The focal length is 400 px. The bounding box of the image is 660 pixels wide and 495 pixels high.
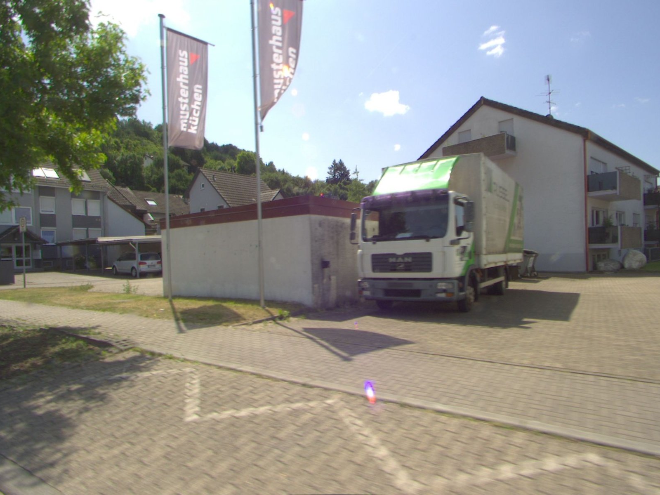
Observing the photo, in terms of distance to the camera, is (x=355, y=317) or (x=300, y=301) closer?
(x=355, y=317)

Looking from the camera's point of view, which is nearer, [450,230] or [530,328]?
[530,328]

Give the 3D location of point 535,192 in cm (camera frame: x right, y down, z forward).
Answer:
(1210, -313, 2374)

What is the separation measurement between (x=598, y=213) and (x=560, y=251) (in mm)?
5804

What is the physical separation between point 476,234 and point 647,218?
106ft

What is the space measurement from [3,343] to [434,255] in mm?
7348

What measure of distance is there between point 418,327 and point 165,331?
4291 mm

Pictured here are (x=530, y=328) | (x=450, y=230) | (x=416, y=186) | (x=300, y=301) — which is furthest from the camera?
(x=300, y=301)

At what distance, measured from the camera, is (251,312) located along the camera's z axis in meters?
8.47

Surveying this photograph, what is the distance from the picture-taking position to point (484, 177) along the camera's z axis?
929 cm

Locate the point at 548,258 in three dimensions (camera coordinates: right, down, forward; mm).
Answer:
(12639, 613, 23264)

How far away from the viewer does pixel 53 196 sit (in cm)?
3638

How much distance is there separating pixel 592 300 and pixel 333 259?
7.21 m

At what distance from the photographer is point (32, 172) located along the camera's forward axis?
22.7 feet

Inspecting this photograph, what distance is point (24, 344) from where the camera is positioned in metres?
6.06

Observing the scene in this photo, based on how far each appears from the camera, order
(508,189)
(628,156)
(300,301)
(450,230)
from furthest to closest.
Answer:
(628,156)
(508,189)
(300,301)
(450,230)

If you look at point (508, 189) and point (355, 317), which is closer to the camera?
point (355, 317)

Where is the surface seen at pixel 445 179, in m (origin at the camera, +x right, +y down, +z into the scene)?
(2.45, -1.38, 8.58)

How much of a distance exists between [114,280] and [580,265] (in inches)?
1043

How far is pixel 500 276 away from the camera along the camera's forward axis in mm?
11681

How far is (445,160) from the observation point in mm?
9317

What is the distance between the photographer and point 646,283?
15.7 m

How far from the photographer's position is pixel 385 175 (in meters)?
9.83
